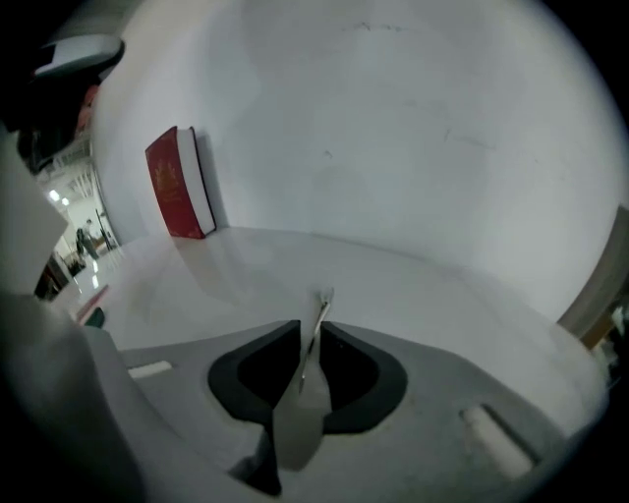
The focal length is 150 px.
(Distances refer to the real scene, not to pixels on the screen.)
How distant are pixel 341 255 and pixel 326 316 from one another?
3.63 inches

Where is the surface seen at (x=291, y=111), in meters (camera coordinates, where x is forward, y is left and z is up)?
(0.157, 0.028, 0.186)

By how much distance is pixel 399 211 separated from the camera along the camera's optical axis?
0.188m

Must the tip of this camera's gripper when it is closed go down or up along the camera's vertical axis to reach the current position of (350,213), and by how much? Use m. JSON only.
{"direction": "up", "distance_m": 0.106}

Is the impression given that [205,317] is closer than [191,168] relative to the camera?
Yes

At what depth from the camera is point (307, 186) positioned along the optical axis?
210 millimetres

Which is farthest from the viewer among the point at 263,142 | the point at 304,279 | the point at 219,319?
the point at 263,142

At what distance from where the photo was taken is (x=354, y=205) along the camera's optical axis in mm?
205

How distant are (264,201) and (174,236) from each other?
10.51 inches

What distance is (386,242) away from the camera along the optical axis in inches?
8.55

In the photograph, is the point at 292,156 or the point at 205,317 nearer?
the point at 205,317

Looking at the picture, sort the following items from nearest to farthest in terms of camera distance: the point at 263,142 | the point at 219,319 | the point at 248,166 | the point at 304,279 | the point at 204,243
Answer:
the point at 219,319, the point at 304,279, the point at 263,142, the point at 248,166, the point at 204,243

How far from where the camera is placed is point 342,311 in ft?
0.425

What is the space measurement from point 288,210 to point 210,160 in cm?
19.0

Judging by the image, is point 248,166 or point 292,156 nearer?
point 292,156

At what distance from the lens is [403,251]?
0.215 m

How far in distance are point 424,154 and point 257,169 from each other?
0.790 feet

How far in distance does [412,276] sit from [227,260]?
251mm

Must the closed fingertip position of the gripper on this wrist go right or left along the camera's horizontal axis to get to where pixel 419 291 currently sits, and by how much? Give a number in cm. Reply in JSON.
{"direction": "right", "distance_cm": 12.9}

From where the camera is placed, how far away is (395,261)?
18.9 cm

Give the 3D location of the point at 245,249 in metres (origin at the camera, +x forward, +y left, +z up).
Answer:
(0.224, 0.106, 0.000)

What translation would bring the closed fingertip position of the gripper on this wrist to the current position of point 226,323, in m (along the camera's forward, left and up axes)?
(0.012, 0.072, -0.016)

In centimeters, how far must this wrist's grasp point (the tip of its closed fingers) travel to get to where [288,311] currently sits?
2.8

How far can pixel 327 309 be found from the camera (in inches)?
5.20

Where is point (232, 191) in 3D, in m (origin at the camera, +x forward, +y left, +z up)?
(0.253, 0.152, 0.111)

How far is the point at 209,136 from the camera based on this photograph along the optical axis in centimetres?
20.2

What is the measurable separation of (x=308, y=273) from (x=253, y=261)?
3.17 inches
